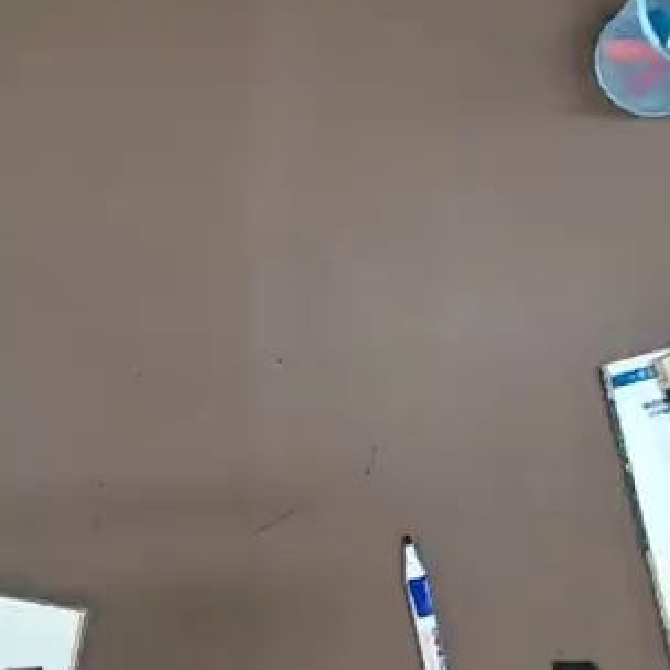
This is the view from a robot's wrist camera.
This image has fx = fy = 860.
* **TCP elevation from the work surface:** 45.8 centimetres
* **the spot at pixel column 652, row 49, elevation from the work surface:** 8.2 centimetres
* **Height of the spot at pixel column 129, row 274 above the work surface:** 0.0 centimetres
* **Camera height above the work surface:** 61.5 centimetres
